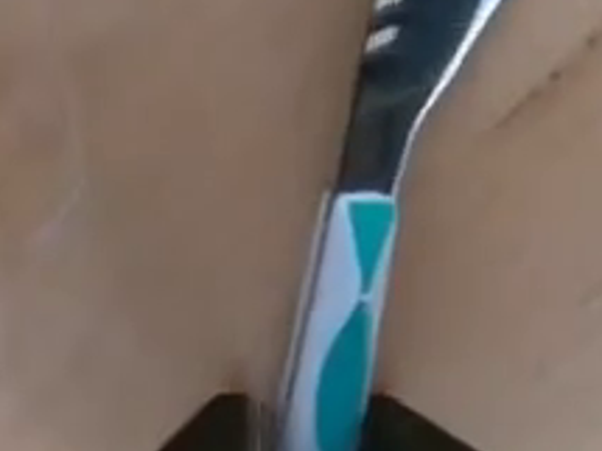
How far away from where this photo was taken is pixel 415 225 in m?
0.103

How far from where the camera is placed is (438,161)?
0.329 feet

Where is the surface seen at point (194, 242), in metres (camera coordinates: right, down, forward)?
(-0.012, 0.002, 0.104)

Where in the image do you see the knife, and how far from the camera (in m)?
(348, 334), 0.104 m

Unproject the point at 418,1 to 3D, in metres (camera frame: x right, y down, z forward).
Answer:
(0.011, -0.022, 0.093)

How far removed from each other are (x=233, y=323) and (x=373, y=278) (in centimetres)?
1.8

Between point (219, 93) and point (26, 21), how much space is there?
2.2cm

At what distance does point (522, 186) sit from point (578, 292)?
1.6 centimetres

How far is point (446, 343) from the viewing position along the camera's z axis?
11.1 centimetres

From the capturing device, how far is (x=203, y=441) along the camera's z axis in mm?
88

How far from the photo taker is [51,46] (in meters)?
0.095

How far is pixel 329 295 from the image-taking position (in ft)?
0.337

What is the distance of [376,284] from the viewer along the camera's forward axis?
0.102 meters

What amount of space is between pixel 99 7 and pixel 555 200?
0.054m

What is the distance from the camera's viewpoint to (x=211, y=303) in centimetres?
10.7
